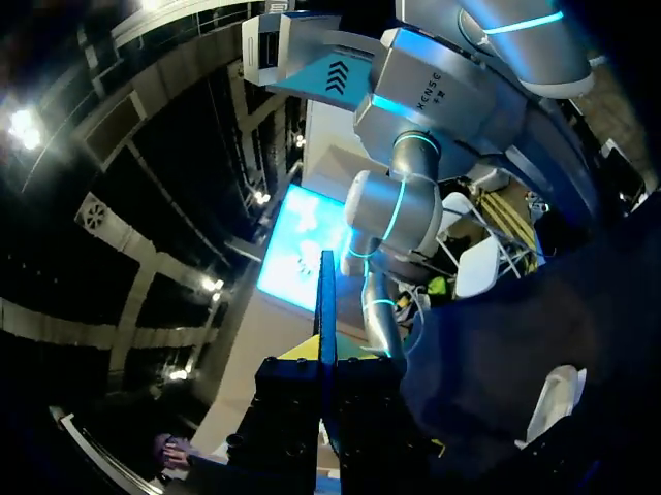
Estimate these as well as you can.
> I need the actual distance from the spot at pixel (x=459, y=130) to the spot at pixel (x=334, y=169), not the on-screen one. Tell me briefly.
That's roughly 2.51 metres.
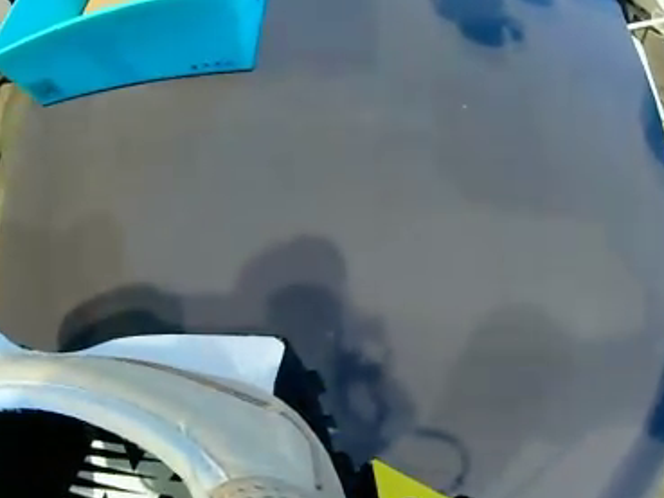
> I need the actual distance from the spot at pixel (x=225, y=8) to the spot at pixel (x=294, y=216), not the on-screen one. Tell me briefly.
That's roughly 0.22 metres.
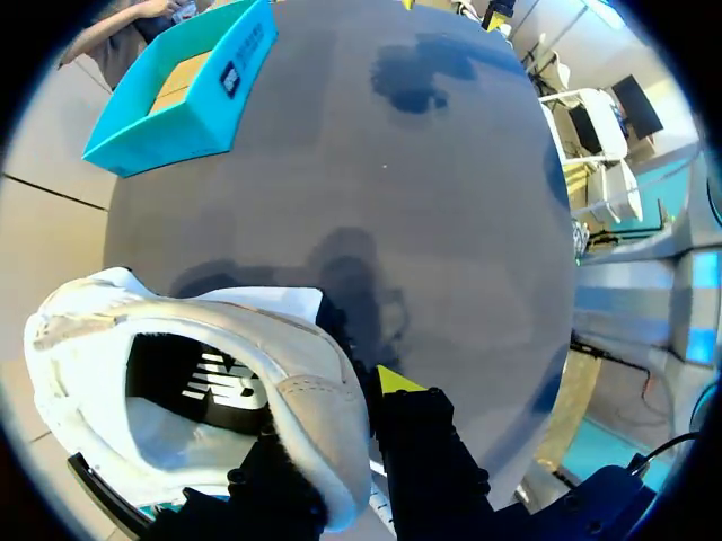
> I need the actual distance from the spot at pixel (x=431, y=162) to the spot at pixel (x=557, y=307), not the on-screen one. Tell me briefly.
That's roughly 0.35 metres.
